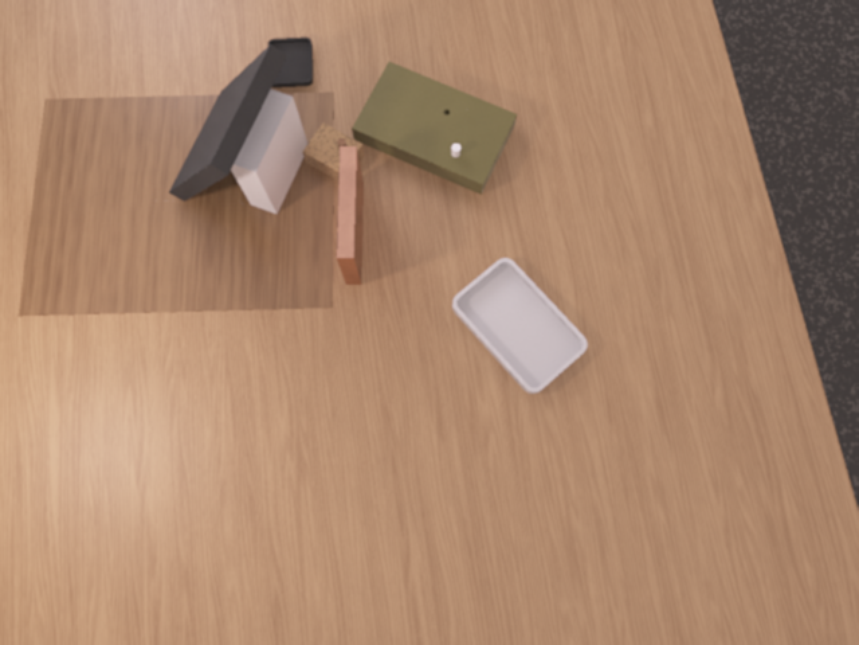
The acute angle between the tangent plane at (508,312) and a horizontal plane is 0 deg.
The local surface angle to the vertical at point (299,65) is 90 deg.
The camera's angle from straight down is 15 deg.
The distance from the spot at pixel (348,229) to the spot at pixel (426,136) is 21.5 cm.
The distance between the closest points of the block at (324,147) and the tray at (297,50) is 8.6 cm.
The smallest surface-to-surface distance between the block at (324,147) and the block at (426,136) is 1.3 cm.
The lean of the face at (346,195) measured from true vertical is 90 deg.
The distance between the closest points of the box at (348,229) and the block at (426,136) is 5.7 cm.
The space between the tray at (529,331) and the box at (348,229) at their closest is 13.0 cm.
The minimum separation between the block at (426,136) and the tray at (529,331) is 10.7 cm.
